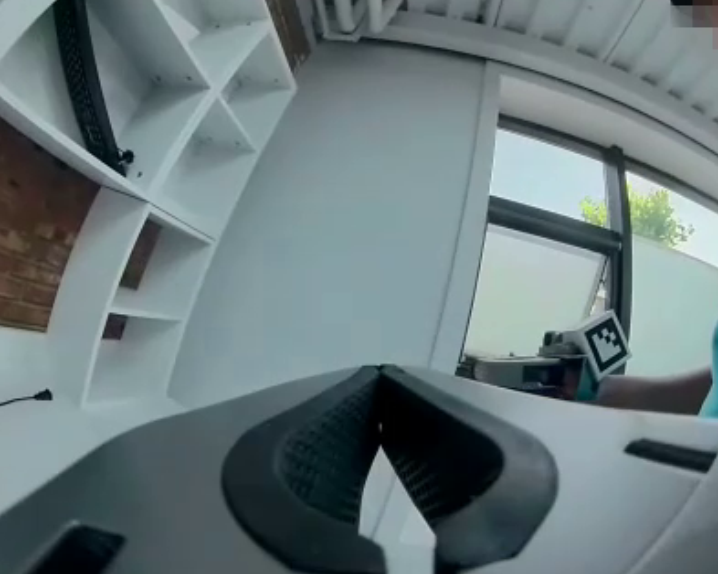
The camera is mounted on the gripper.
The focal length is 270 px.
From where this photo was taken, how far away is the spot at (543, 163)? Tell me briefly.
Depth: 136.2 cm.
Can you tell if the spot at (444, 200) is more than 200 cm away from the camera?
no
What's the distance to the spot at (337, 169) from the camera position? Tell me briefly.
114.0 cm or so.
